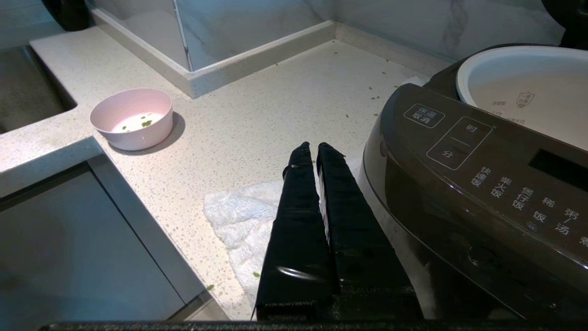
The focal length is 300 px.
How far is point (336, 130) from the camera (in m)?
0.481
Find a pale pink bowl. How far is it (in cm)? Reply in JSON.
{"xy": [135, 102], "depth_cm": 49.0}
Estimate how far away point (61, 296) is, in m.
0.609
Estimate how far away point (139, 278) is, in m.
0.746
